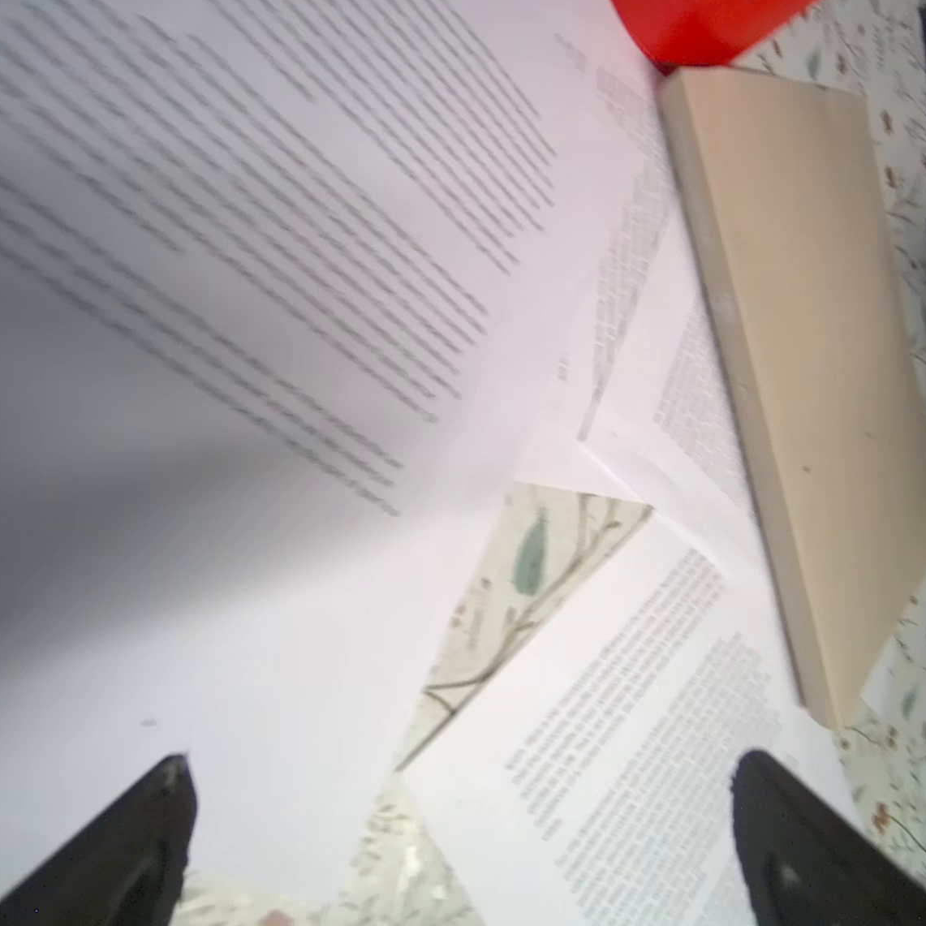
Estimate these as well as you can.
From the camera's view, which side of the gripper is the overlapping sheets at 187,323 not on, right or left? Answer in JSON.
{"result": "right"}

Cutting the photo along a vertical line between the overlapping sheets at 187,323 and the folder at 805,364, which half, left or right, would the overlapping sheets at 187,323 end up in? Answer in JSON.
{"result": "left"}

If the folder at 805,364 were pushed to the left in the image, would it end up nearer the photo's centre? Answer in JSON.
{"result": "yes"}

